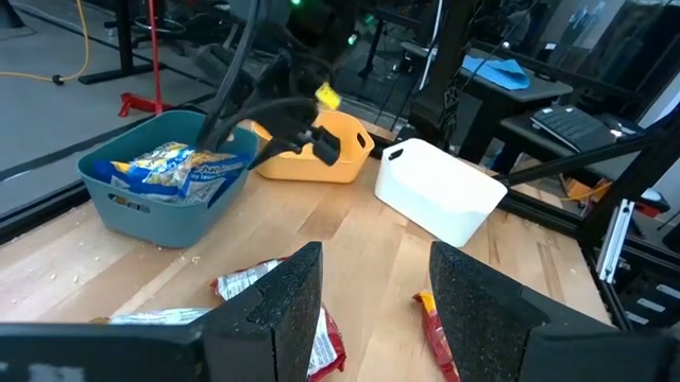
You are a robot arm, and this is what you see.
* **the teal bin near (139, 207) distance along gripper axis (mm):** 243
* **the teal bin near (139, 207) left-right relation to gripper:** left
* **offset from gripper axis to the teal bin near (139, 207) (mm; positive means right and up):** [-230, -83]
